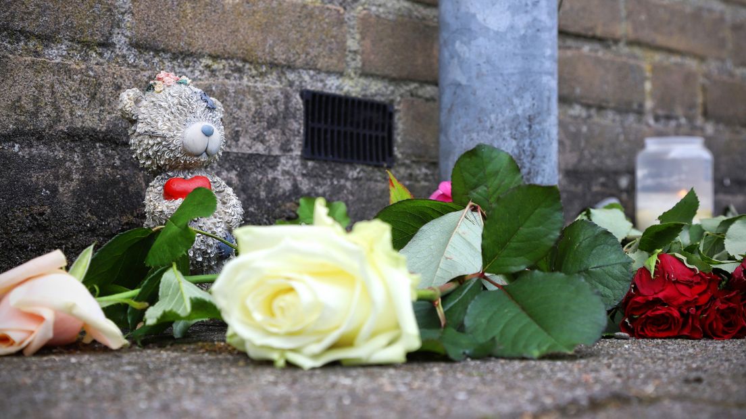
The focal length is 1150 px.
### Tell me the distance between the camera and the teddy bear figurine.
~28.8 inches.

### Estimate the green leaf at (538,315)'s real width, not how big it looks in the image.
~1.8 inches.

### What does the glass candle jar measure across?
~3.4 inches.

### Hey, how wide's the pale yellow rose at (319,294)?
~3.8 inches.

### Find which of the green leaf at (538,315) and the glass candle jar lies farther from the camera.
The glass candle jar.

